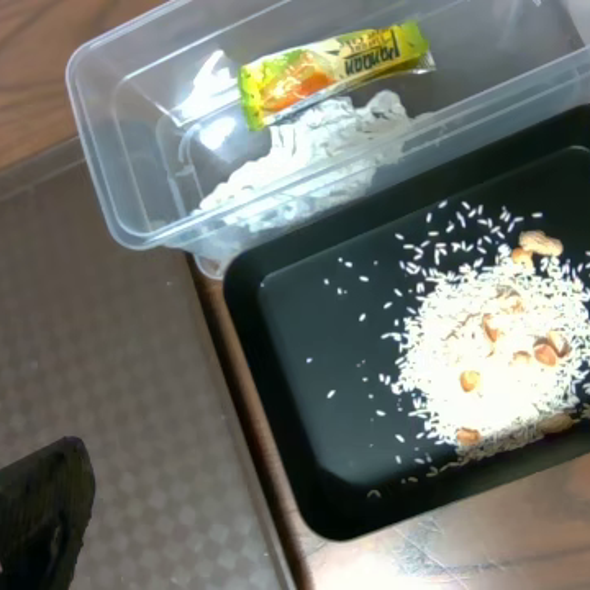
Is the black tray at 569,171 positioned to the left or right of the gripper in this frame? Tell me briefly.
Right, as far as I can tell.

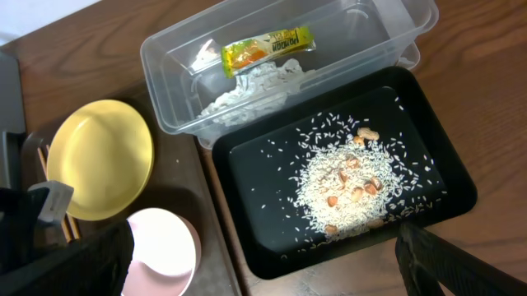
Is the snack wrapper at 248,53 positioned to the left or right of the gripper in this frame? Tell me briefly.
Left, as far as I can tell.

